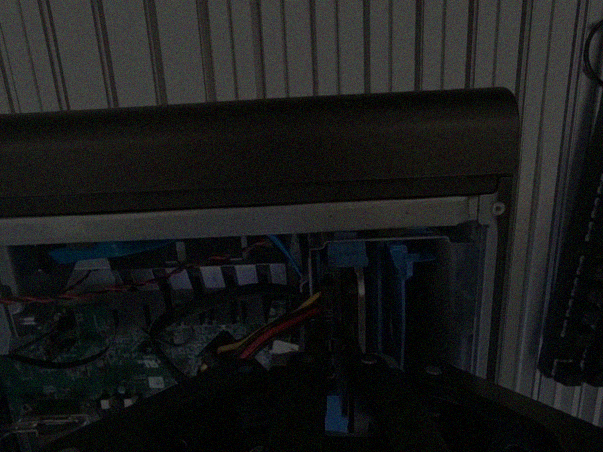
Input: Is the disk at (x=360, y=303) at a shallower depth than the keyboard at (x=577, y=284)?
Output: yes
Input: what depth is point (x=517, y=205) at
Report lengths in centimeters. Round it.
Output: 31 cm
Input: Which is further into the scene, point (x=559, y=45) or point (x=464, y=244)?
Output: point (x=559, y=45)
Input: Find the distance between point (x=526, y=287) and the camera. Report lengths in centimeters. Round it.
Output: 33 cm
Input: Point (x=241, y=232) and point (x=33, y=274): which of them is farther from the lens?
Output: point (x=33, y=274)
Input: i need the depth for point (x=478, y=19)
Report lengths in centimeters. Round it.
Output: 28 cm
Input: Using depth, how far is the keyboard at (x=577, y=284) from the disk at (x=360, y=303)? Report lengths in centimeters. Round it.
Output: 24 cm
